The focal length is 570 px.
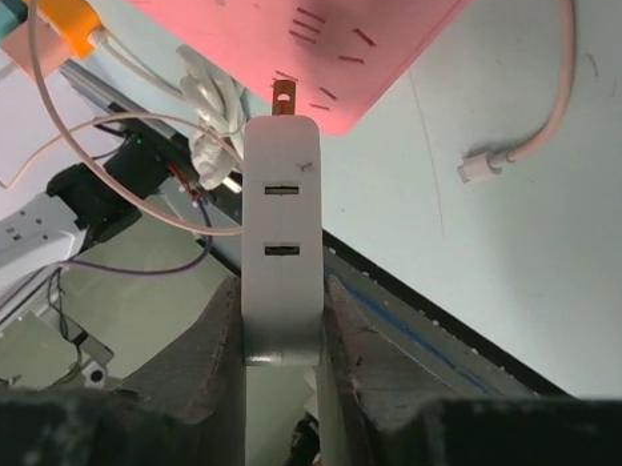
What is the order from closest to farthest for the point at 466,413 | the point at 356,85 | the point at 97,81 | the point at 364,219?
the point at 466,413, the point at 356,85, the point at 364,219, the point at 97,81

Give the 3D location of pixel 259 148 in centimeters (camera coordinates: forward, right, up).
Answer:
(12.3, -1.1, 1.8)

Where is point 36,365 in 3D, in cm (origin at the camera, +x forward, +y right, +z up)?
(107.6, -52.5, -25.3)

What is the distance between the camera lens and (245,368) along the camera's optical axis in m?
0.085

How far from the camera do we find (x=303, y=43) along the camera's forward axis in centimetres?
15.6

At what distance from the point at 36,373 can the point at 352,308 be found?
1.137m

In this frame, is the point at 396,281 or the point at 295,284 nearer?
the point at 295,284

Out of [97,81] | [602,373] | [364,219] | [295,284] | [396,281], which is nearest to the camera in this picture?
[295,284]

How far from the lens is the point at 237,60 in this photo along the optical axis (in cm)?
18.1

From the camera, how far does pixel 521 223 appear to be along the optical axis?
228mm

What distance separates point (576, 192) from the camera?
18.9 cm

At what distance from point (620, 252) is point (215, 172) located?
0.893 ft

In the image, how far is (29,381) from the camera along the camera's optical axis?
1.079 metres

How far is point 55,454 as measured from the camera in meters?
0.032

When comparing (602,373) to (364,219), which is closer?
(602,373)

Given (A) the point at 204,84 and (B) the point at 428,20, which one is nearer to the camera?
(B) the point at 428,20

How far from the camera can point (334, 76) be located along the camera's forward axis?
168mm

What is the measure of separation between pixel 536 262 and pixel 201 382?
0.199 meters

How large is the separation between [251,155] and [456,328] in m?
0.296

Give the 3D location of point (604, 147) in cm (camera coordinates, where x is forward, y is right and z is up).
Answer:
(16.4, 8.3, 2.4)

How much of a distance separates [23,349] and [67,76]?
0.523 metres

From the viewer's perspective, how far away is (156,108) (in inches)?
21.94

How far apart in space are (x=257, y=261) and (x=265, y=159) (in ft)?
0.073
